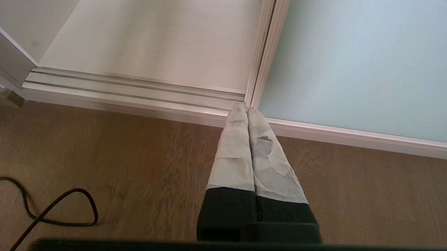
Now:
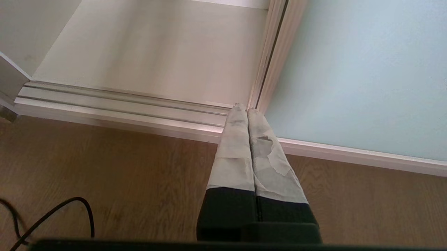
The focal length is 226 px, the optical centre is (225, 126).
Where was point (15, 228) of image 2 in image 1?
[25, 204]
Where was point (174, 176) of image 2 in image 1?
[176, 157]
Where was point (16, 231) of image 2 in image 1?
[26, 207]
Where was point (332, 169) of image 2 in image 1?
[329, 151]
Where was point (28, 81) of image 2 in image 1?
[35, 66]
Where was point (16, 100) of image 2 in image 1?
[23, 85]
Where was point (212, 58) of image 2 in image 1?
[212, 46]
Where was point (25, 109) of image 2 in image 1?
[32, 93]
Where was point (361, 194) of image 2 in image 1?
[356, 174]
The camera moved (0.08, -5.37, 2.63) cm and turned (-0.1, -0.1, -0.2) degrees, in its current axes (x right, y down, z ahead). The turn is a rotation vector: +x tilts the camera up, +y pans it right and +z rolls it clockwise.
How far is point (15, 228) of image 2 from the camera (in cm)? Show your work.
In image 1: (25, 204)
Lens distortion: small
With the camera's turn undone = (25, 204) rotated by (0.1, 0.1, 0.2) degrees = (26, 203)
Disparity in y = 203 - 228 = -25 px
Pixels from centre = 203 - 126 = 77 px
Depth = (focal length * move down - pixels from centre * move ahead) / disparity = (226 * (-5.37) - 77 * 2.63) / (-25) = (-1213.62 - 202.51) / (-25) = -1416.13 / (-25) = 56.6 cm
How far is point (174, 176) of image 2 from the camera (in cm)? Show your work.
In image 1: (176, 157)
Lens distortion: small
With the camera's turn undone = (176, 157) rotated by (0.1, 0.1, 0.2) degrees = (176, 156)
Disparity in y = 156 - 176 = -20 px
Pixels from centre = 156 - 126 = 30 px
Depth = (focal length * move down - pixels from centre * move ahead) / disparity = (226 * (-5.37) - 30 * 2.63) / (-20) = (-1213.62 - 78.9) / (-20) = -1292.52 / (-20) = 64.6 cm
